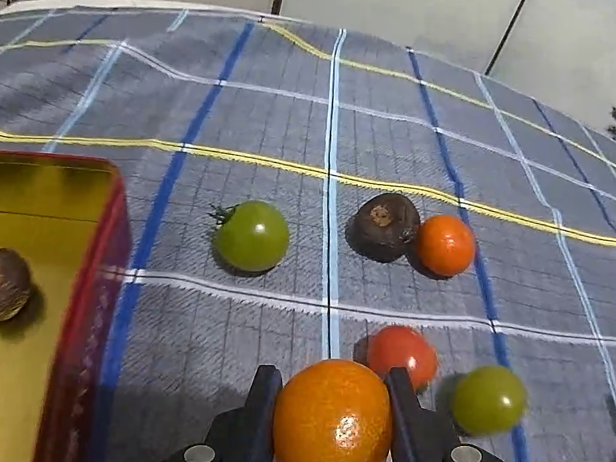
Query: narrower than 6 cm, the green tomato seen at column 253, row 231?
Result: Yes
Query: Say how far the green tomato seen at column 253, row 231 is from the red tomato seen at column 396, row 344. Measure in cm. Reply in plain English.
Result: They're about 8.6 cm apart.
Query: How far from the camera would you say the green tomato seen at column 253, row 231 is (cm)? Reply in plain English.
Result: The depth is 19.4 cm.
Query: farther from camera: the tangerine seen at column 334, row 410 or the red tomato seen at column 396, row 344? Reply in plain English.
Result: It's the red tomato.
